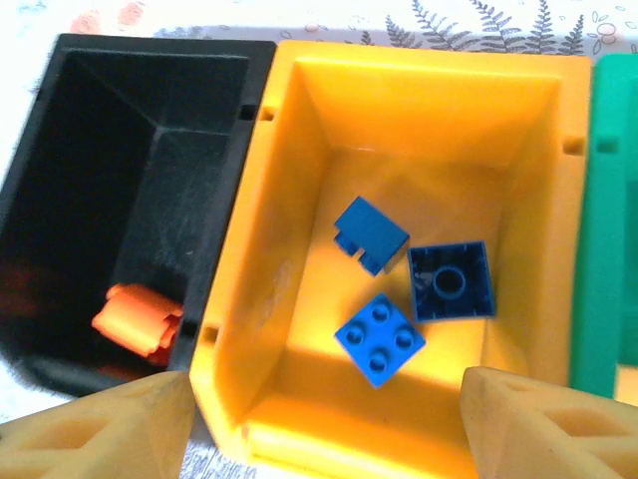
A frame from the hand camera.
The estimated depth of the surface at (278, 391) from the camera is 0.201 meters.
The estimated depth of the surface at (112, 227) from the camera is 0.237 meters.
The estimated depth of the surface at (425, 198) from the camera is 0.212 meters.
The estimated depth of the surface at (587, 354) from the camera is 0.115 meters.
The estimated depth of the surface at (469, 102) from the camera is 0.158 meters.
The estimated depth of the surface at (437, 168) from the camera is 0.214 meters.
